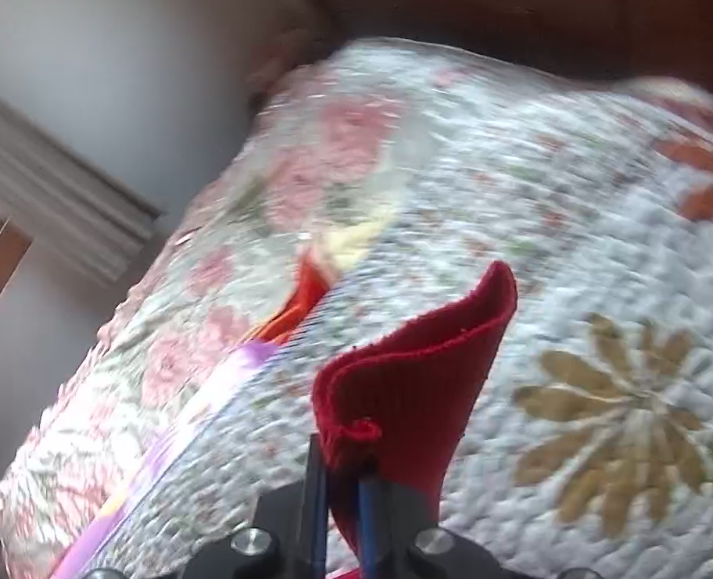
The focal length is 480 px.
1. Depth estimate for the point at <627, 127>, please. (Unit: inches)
The point at <627, 127> appears at a camera distance of 11.0 in.
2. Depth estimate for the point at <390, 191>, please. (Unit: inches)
The point at <390, 191> appears at a camera distance of 28.6 in.
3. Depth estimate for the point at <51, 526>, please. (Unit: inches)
The point at <51, 526> appears at a camera distance of 40.0 in.
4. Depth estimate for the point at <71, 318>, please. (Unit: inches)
The point at <71, 318> appears at a camera distance of 67.7 in.
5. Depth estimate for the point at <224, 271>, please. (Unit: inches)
The point at <224, 271> appears at a camera distance of 41.5 in.
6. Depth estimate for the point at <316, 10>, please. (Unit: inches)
The point at <316, 10> appears at a camera distance of 47.8 in.
